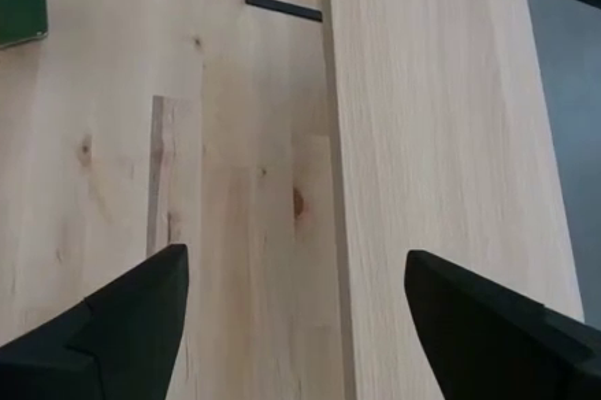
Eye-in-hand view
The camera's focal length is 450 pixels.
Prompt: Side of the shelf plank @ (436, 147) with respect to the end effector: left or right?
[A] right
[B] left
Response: [A] right

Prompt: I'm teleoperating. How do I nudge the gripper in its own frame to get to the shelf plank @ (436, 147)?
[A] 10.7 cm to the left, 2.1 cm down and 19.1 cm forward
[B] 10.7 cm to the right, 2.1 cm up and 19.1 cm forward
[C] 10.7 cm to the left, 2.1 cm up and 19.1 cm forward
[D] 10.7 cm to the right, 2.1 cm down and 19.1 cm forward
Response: [D] 10.7 cm to the right, 2.1 cm down and 19.1 cm forward

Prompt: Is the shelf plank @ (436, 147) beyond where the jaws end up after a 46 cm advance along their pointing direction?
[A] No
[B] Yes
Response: [A] No

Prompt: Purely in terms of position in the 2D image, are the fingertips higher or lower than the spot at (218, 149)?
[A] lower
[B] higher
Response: [A] lower

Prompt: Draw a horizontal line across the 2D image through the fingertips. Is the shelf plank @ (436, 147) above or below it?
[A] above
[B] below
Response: [A] above

